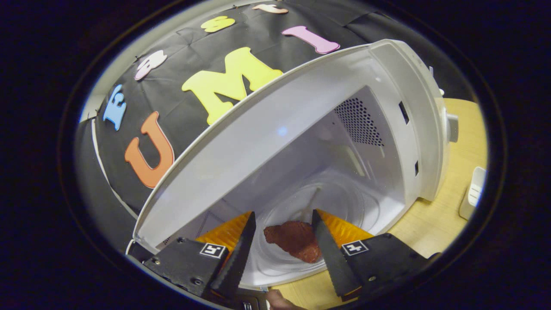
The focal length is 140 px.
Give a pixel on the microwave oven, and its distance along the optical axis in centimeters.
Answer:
(387, 112), 7.9 centimeters

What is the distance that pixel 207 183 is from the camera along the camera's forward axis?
0.07 meters

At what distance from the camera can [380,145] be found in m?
0.11

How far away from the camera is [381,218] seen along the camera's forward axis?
0.13 meters

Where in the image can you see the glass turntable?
(344, 202)

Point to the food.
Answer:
(295,240)

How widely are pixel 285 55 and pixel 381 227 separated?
68.9 centimetres

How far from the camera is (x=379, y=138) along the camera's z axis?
0.11 m

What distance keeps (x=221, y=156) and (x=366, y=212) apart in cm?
21.6

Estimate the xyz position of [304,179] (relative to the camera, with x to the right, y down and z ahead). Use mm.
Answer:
(64, 56, 314)

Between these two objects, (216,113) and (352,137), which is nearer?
(352,137)

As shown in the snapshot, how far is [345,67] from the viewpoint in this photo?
65mm

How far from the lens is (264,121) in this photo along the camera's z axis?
0.214 ft

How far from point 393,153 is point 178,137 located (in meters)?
0.58

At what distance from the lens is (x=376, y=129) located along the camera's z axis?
103mm

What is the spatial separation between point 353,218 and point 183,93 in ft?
2.22

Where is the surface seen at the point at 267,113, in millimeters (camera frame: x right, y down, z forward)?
(-4, -25, 65)

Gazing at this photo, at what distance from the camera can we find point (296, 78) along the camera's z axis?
0.06 meters

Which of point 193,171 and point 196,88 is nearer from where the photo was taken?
point 193,171

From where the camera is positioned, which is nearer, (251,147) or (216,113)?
(251,147)
